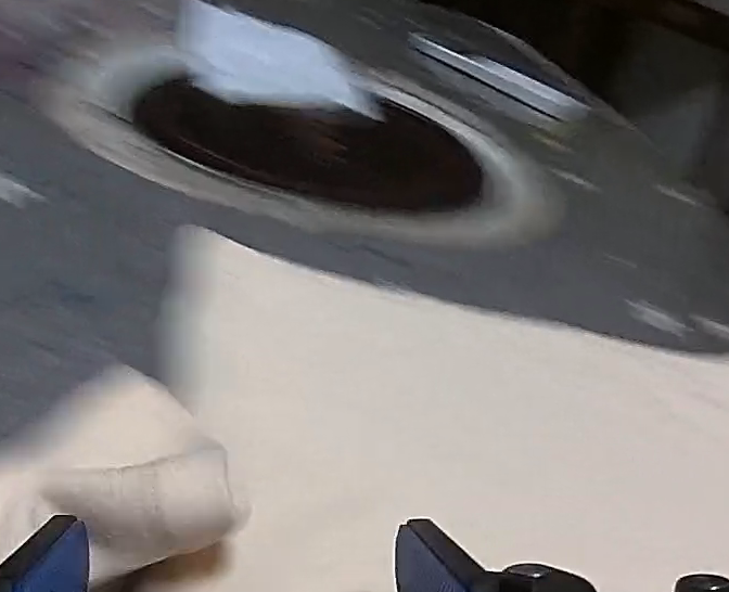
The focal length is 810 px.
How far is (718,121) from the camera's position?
2.552 m

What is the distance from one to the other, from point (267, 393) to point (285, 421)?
1.3 cm

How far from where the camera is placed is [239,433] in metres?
0.224

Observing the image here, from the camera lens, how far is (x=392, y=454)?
0.779 feet

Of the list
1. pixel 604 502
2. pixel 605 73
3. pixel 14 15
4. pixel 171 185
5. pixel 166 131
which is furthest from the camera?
pixel 605 73

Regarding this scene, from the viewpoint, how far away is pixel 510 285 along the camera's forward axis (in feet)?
1.230

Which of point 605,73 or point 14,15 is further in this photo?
point 605,73

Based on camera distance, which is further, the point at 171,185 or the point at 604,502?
the point at 171,185

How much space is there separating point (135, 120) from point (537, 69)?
1.838 ft

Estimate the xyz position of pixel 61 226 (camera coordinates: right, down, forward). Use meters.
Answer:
(-0.122, -0.029, 0.311)

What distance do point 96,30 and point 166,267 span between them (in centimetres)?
35.8

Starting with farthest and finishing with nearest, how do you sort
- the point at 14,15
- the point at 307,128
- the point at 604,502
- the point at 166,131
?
the point at 14,15 > the point at 307,128 > the point at 166,131 > the point at 604,502

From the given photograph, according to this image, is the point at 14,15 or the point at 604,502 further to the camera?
the point at 14,15

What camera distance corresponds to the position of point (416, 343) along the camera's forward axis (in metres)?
0.293

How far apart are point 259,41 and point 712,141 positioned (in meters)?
2.390

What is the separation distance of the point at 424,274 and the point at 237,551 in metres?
0.194

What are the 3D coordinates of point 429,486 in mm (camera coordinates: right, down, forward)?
(20, 55, 230)

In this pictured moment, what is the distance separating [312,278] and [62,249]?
0.098m

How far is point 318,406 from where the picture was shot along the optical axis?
9.68 inches

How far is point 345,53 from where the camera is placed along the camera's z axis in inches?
27.31

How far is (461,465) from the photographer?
0.795 feet

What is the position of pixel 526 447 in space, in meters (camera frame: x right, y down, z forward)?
(0.054, 0.049, 0.259)

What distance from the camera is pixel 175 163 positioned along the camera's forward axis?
39.4 cm
